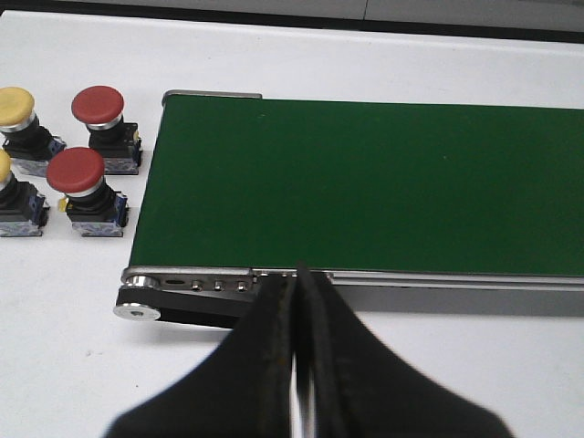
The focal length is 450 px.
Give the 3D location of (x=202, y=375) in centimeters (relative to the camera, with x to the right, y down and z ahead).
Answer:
(-1.4, 2.7, 6.8)

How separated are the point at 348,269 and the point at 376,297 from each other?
7.8cm

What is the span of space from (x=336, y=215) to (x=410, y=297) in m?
0.100

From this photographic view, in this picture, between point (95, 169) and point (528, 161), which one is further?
point (528, 161)

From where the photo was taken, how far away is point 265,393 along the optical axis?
0.063 m

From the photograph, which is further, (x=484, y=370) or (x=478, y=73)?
(x=478, y=73)

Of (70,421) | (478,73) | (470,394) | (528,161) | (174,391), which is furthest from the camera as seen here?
(478,73)

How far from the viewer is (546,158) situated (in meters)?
0.342

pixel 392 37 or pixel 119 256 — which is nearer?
pixel 119 256

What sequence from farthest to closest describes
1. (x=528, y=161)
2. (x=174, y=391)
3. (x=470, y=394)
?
(x=528, y=161) → (x=470, y=394) → (x=174, y=391)

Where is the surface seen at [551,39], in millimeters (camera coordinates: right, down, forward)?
(307, -189, 536)

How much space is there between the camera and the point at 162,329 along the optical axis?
0.326 metres

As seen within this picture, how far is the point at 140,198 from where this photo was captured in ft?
1.268

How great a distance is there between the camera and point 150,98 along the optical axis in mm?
451

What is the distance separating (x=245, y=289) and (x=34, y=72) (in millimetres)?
349

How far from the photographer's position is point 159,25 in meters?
0.515

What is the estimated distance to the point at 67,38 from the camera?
0.494 meters

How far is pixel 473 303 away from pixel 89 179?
11.69 inches

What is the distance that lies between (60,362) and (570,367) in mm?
362

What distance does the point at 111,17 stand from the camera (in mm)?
518

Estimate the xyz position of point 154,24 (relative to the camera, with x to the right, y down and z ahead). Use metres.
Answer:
(-0.158, -0.200, 0.516)

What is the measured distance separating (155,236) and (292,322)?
213mm

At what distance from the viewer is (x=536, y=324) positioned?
0.343m
